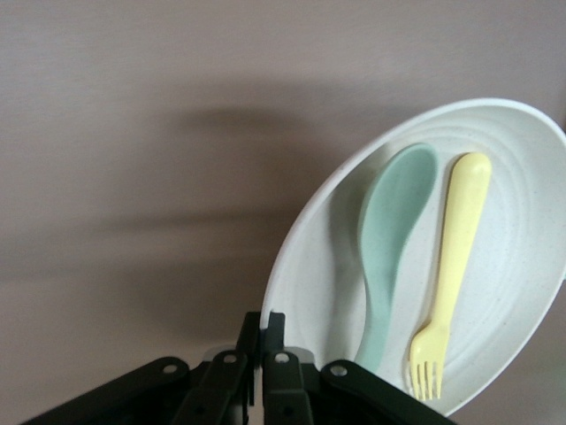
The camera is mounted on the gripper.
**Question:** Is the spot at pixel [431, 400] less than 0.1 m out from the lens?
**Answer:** No

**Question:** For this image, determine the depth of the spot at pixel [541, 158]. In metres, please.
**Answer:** The spot at pixel [541, 158] sits about 0.183 m away.

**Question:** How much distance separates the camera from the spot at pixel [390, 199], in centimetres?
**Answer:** Roughly 16.4 cm.

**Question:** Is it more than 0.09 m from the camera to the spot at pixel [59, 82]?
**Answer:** Yes

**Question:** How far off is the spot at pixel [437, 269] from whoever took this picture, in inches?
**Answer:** Approximately 8.0 in.

